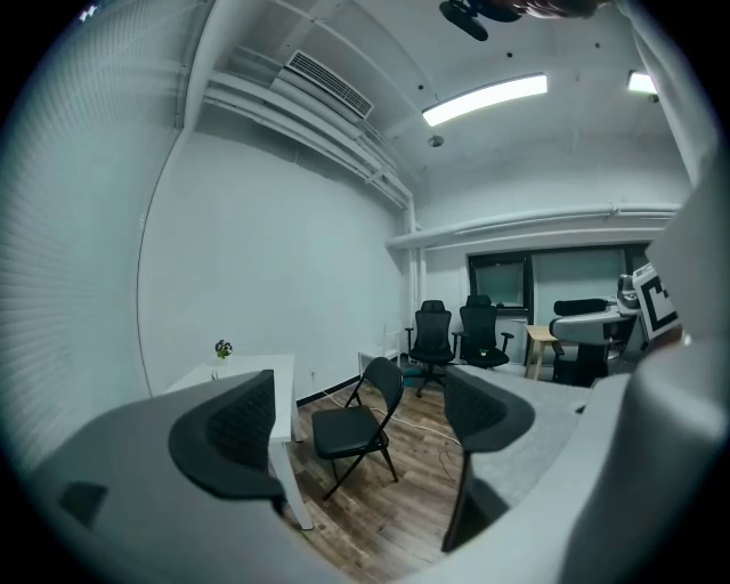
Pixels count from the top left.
Query: camera to the chair at [358, 429] distance pls
Result: That's 0.83 meters.
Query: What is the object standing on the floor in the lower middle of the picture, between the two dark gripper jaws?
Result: It is a black folding chair.
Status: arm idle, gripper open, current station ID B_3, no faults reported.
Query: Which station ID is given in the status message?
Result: B_3
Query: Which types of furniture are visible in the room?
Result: Chairs and tables
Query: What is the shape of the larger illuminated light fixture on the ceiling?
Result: Long and rectangular
Query: I need to know: is pixel [311, 180] over 4 meters from the camera? (yes/no)
Result: no
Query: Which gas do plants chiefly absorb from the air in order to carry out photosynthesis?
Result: Carbon dioxide
